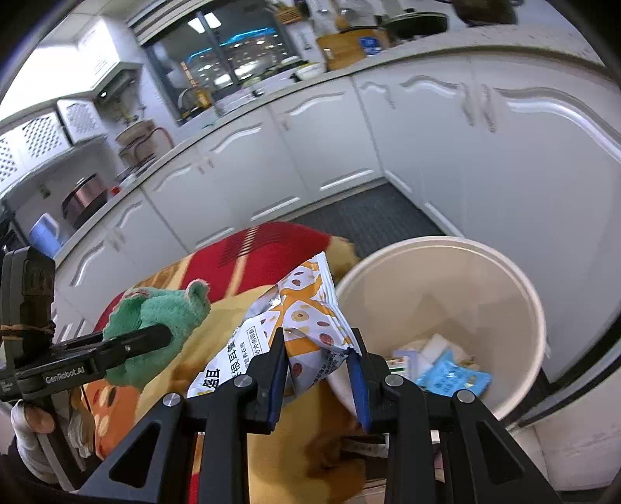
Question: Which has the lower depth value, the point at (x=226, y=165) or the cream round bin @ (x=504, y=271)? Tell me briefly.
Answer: Should be the cream round bin @ (x=504, y=271).

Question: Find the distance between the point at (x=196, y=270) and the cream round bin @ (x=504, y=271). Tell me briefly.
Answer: Around 17.8 inches.

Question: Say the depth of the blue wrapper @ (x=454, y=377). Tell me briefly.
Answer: Depth: 12.4 inches.

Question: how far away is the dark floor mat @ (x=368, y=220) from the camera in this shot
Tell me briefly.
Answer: 45.8 inches, roughly.

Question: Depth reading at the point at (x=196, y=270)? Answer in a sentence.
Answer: It's about 14.1 inches away.

